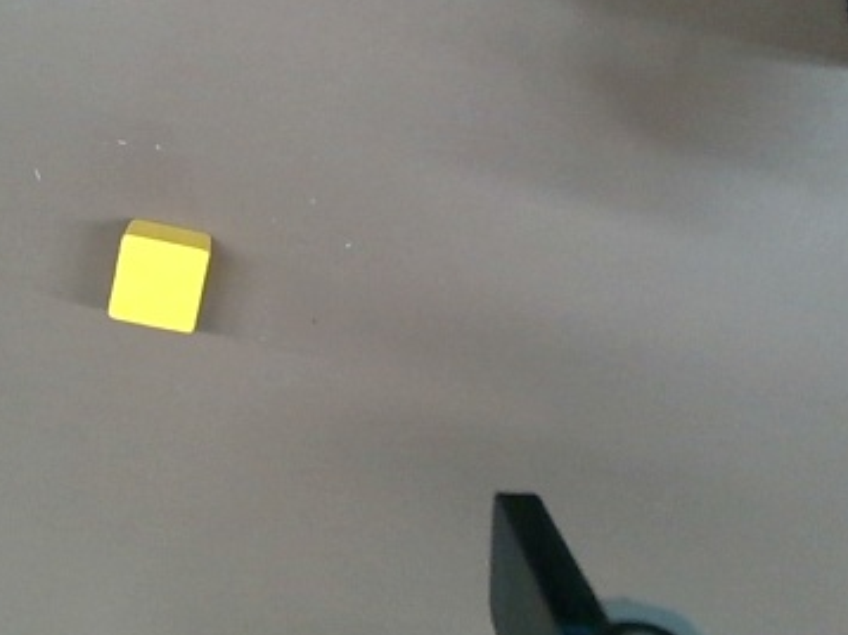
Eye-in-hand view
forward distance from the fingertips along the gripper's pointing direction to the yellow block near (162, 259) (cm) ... 35.1
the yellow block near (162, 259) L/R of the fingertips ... left
